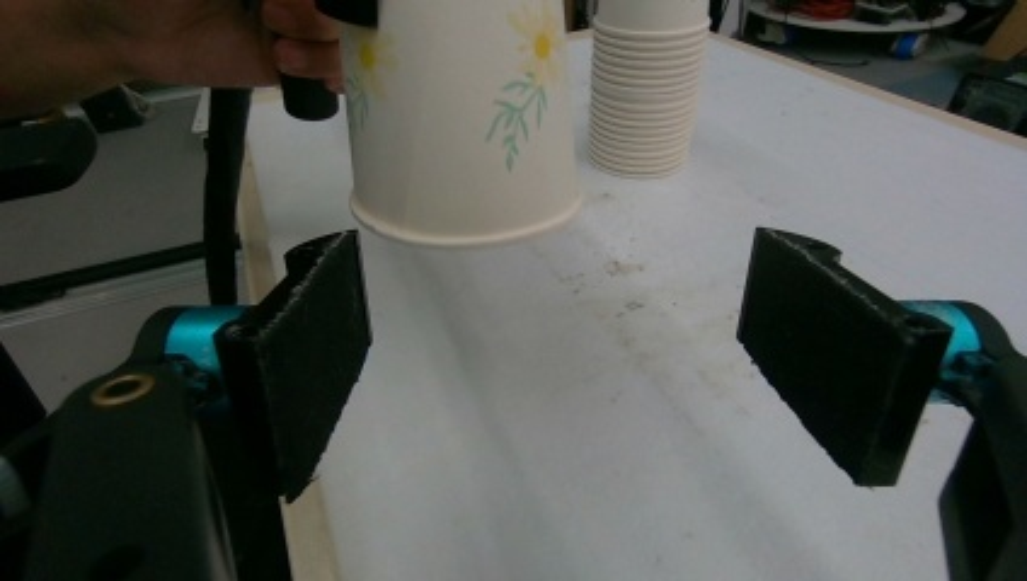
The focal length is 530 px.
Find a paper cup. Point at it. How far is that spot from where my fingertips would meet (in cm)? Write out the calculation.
Where the fingertips would meet: pixel (554, 320), depth ≈ 11.2 cm
Paper cup: pixel (459, 95), depth ≈ 12.3 cm
Forward = object depth - fingertip depth = 12.3 - 11.2 = 1.1 cm
Right of the fingertips ≈ -2.1 cm
Down from the fingertips ≈ -5.2 cm
Straight-line distance = √(forward² + right² + down²) = √(1.1² + (-2.1)² + (-5.2)²) = 5.7 cm
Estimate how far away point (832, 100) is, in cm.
45.3
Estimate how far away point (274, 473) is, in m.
0.073
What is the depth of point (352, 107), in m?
0.136
